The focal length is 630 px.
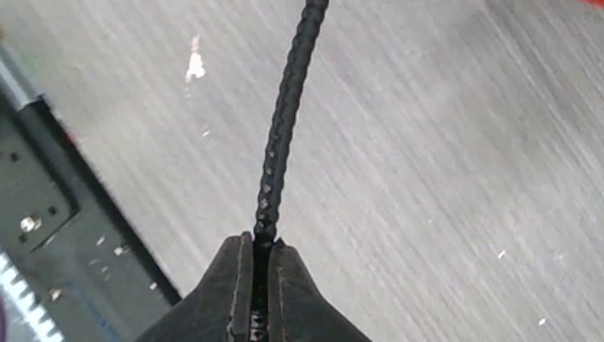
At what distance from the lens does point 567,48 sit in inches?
9.31

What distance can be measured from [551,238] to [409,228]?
0.060 metres

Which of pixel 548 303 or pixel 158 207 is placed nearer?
pixel 548 303

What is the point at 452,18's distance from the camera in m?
0.250

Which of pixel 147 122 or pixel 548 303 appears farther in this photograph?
pixel 147 122

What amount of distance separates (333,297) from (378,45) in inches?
5.10

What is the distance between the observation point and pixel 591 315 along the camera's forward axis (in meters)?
0.265

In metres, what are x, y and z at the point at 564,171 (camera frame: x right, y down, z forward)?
(0.103, 0.000, 0.251)

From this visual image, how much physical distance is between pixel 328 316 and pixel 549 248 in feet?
0.643

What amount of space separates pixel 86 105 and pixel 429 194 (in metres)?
0.196

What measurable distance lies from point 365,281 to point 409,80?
102mm

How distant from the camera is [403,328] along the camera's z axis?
0.307 meters

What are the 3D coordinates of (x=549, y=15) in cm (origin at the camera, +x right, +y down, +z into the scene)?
(9.1, -5.7, 23.5)

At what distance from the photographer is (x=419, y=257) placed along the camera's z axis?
29.1cm

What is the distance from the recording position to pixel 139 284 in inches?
14.75

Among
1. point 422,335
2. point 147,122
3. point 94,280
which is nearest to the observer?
point 422,335

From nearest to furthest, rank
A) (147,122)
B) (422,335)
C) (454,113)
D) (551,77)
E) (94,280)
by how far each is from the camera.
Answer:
(551,77) < (454,113) < (422,335) < (147,122) < (94,280)

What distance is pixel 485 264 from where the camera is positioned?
278 mm

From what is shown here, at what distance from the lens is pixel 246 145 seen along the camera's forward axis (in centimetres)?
31.1

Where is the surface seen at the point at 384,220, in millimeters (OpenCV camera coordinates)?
(38, 23, 292)

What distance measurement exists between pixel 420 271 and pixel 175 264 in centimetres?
14.4

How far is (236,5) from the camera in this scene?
28.7 cm

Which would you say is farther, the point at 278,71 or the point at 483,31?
the point at 278,71
